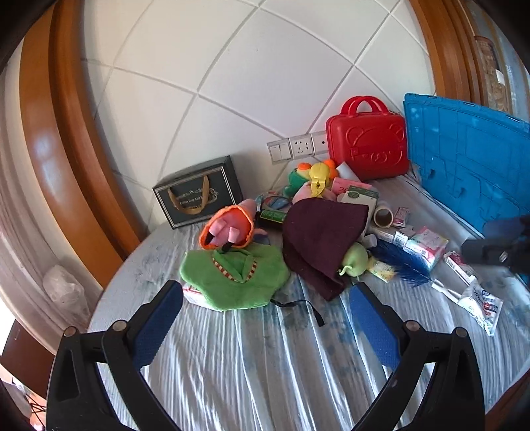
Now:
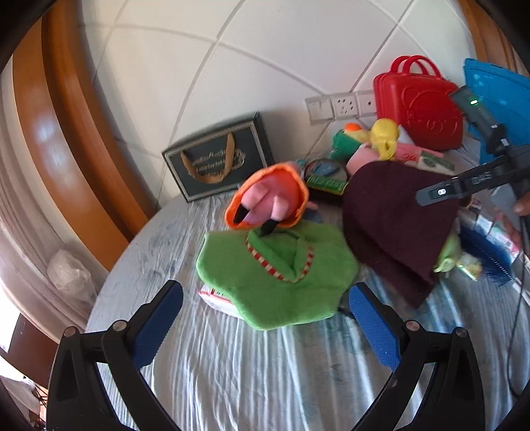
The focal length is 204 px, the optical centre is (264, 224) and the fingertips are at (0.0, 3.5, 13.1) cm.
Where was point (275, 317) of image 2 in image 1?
[228, 303]
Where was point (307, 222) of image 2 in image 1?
[257, 244]
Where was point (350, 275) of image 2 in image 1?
[282, 279]
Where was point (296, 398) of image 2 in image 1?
[240, 357]
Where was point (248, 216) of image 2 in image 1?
[213, 240]
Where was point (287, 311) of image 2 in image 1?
[236, 300]
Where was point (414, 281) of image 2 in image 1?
[326, 283]
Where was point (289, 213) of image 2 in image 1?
[240, 238]
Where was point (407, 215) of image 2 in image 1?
[323, 237]
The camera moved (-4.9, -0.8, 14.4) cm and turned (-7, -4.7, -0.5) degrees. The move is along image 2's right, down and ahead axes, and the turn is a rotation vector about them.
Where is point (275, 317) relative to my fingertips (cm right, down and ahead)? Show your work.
Same point in image 1: (228, 303)
Lens distortion: small
With the camera's turn undone = (228, 303) rotated by (7, 4.7, 0.5) degrees = (246, 275)
Parallax in y = 275 - 317 = -42 px
Pixels from centre = 275 - 224 = 51 px
Depth = (focal length · move down - pixels from centre · move ahead) / parallax = (204 · (-0.8) - 51 · 14.4) / (-42) = (-163.2 - 734.4) / (-42) = -897.6 / (-42) = 21.4 cm
Right of the camera ≈ 1.2 cm
Down from the camera ≈ 10.5 cm
From the fingertips = (right, down, depth) - fingertips = (1.2, 10.5, 21.4) - (0.0, 3.5, 13.1) = (1.2, 7.0, 8.3) cm
Between the fingers? no
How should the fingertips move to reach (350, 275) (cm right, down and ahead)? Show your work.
Same point in image 1: (282, 279)
Lens distortion: too large to triangulate
Depth by eye ≈ 25.1 cm
Right of the camera ≈ 11.6 cm
Down from the camera ≈ 6.8 cm
From the fingertips = (right, down, depth) - fingertips = (11.6, 6.8, 25.1) - (0.0, 3.5, 13.1) = (11.6, 3.3, 12.0) cm
Between the fingers? no
